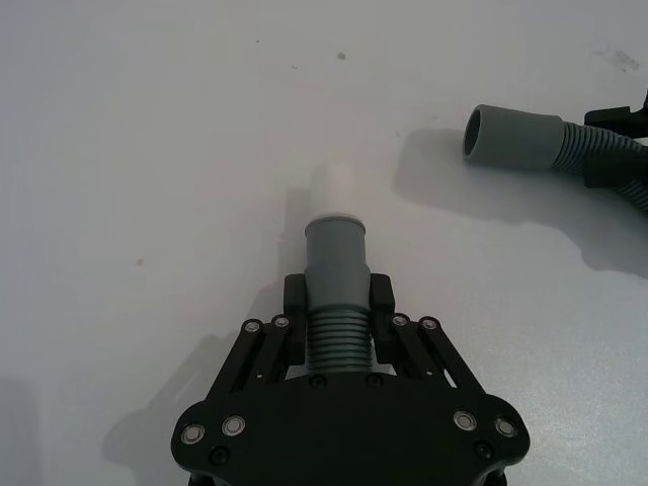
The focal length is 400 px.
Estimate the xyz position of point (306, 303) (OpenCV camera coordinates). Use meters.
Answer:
(-0.006, 0.022, 0.149)

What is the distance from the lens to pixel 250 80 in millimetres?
183

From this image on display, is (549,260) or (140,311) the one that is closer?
(140,311)

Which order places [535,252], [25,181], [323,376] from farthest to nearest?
1. [535,252]
2. [25,181]
3. [323,376]

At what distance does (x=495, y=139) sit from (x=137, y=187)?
15.4cm

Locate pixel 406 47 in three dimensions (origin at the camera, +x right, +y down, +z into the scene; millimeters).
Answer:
(47, -112, 224)

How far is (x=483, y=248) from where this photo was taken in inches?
6.81

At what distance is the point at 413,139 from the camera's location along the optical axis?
19.3 cm

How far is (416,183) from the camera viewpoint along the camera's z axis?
0.590 feet

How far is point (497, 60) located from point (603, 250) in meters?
0.129

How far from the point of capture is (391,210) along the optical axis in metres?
0.170

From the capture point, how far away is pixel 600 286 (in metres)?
0.182

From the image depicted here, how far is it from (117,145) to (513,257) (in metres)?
0.170

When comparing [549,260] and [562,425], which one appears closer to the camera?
[562,425]

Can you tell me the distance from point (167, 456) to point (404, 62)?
21.1cm

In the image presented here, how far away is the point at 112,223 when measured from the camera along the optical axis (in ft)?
0.451

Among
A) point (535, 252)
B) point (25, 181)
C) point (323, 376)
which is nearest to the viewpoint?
point (323, 376)

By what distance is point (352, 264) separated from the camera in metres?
0.151

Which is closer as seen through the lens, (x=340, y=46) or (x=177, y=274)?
(x=177, y=274)

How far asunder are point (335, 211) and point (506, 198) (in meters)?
0.089

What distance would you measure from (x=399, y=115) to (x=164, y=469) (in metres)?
0.174

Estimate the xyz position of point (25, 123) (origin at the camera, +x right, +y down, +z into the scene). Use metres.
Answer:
(-0.110, -0.045, 0.146)

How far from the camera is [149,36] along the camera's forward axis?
7.10 inches
